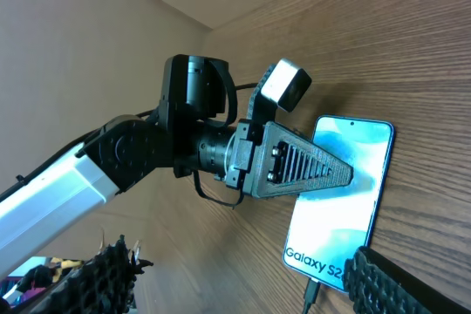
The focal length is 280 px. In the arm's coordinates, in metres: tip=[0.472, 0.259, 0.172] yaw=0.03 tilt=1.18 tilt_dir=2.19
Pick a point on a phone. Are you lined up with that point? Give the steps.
Phone: at (335, 212)
Spot straight below the gripper: (462, 276)
Error right in the image ≈ -0.092 m
Error up in the image ≈ 0.063 m
Image right, in the arm's axes = (cos(yaw), sin(yaw)) = (cos(0.03), sin(0.03)) = (1.000, 0.030)
Image up, in the arm's axes = (-sin(yaw), cos(yaw)) = (-0.030, 1.000)
Move = error right · image right + error up · image up = -0.092 · (1.000, 0.030) + 0.063 · (-0.030, 1.000) = (-0.094, 0.060) m
New position = tip + move = (0.472, 0.259) + (-0.094, 0.060) = (0.378, 0.319) m
Distance to move = √((-0.094)² + 0.060²) = 0.112 m
Lined up (within 0.02 m)? 0.112 ≥ 0.02, so no
